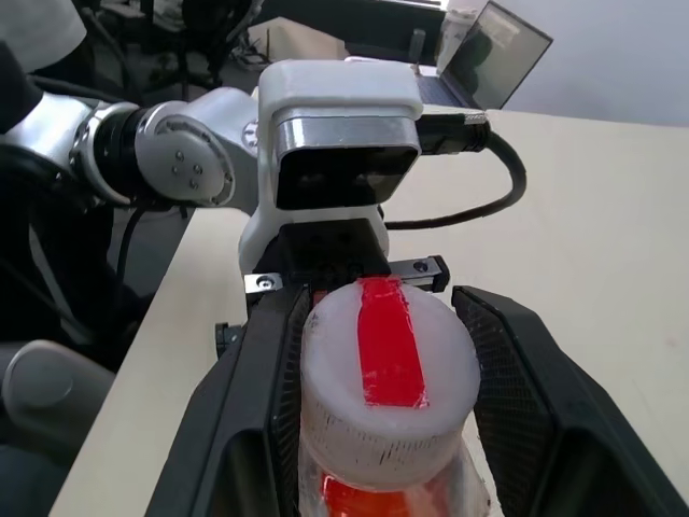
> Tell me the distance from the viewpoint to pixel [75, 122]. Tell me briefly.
Pixel [75, 122] sits 27.8 cm from the camera.
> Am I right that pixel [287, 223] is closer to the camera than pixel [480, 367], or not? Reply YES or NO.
NO
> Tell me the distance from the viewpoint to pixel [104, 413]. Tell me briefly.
Along the camera's viewing axis, pixel [104, 413] is 26.7 cm out.
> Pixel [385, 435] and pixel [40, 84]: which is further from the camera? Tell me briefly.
Measured from the camera, the farther of pixel [385, 435] and pixel [40, 84] is pixel [40, 84].
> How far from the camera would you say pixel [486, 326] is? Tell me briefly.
The range from the camera to pixel [486, 326] is 8.3 cm.
